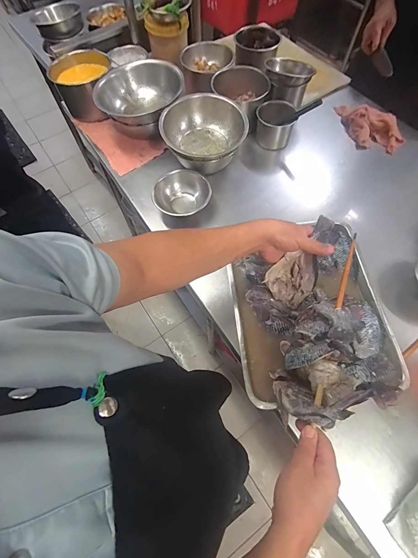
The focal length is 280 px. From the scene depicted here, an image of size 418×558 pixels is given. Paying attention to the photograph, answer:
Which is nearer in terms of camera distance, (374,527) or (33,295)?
(33,295)

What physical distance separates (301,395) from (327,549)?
3.722ft

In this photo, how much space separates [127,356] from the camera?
0.916ft

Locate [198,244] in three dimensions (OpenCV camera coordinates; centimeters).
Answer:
(-1.6, -5.6, 45.6)

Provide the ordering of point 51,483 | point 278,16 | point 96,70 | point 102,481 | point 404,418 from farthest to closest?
1. point 278,16
2. point 96,70
3. point 404,418
4. point 102,481
5. point 51,483

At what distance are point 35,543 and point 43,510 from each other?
0.047 feet

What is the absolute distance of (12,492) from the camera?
157 millimetres

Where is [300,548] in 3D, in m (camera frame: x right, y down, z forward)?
(0.104, 0.305, 0.320)

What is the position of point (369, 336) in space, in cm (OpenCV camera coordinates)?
(31.4, 11.3, 55.1)

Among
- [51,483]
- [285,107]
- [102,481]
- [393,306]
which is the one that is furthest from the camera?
[285,107]

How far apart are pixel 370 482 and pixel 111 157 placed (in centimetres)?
100.3

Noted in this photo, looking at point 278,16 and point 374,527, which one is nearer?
point 374,527

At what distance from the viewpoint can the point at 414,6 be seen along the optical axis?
0.84m

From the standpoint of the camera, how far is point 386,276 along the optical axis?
0.68 m

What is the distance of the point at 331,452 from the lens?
0.39 meters

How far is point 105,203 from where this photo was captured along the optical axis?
1.74 m

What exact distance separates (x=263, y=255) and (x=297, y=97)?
0.63 metres

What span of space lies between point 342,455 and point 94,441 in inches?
19.68

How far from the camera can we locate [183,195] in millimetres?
773

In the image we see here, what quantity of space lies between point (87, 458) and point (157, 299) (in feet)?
4.10

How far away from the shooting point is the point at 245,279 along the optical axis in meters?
0.63

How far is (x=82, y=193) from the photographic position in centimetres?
176.1
